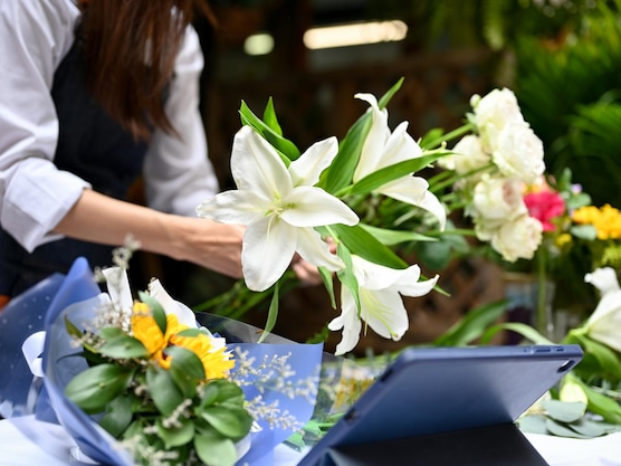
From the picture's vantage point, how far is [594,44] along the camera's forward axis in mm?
2177

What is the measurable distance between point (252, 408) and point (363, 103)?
3178 mm

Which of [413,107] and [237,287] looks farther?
[413,107]

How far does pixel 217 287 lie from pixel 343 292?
3.05m

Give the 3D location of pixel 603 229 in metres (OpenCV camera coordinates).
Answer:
(0.43, 0.00, 1.28)

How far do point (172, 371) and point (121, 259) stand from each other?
8 centimetres

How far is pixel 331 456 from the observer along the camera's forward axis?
566 mm

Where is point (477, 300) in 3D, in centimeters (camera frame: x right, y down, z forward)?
(66, 26, 349)

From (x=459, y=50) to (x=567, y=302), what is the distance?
7.32 ft

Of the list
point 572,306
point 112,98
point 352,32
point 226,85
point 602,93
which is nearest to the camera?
point 112,98

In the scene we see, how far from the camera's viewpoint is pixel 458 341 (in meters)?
1.43

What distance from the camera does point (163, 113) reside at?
3.89 feet

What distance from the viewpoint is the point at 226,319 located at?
714 mm

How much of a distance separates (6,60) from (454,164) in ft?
1.78

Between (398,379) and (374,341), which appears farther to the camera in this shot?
(374,341)

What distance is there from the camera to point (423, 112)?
366cm

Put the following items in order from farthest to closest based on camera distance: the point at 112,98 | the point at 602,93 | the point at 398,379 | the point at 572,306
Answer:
the point at 602,93
the point at 572,306
the point at 112,98
the point at 398,379

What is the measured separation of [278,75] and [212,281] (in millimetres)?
961

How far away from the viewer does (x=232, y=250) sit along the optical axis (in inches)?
38.3

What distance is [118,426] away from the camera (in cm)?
56

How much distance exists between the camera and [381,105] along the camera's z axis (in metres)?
0.80

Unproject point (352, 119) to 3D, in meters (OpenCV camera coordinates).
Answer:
(0.17, -0.47, 3.65)
